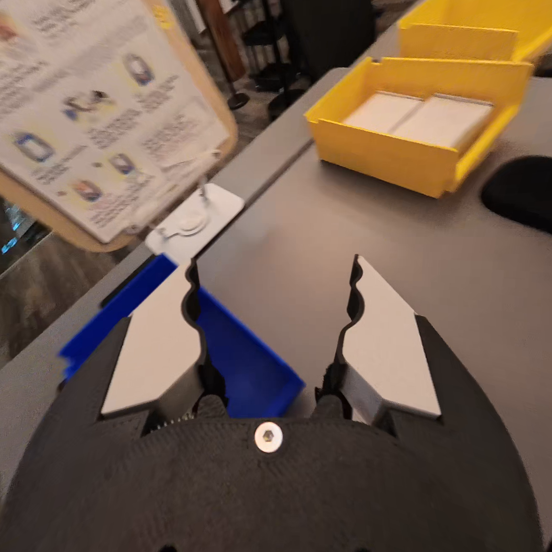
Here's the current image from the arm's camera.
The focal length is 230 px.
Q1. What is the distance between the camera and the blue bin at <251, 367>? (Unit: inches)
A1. 14.1 in

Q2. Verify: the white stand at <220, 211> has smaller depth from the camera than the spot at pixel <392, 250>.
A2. no

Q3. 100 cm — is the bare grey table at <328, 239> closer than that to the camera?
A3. yes

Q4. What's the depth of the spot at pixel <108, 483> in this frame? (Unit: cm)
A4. 4.4 cm

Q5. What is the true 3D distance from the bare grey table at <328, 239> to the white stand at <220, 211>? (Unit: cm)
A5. 26.9 cm

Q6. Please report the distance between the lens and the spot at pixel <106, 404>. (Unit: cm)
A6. 6.0 cm

